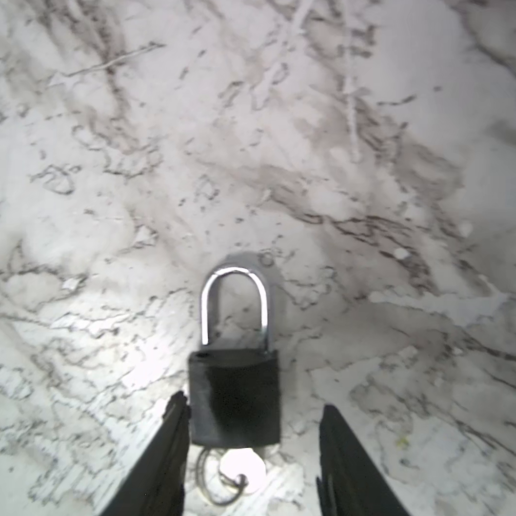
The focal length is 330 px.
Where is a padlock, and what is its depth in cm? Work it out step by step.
Position in the image: (234, 377)
Opposite edges: (189, 357), (276, 353)
Apparent size = sqrt((276 - 189)**2 + (357 - 353)**2) = 87 px
Physical size ~ 3.0 cm
Depth = focal length * physical size / apparent size = 330 * 3.0 / 87 = 11.4 cm
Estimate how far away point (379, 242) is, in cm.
11.7
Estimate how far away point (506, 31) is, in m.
0.112
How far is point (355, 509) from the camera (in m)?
0.061
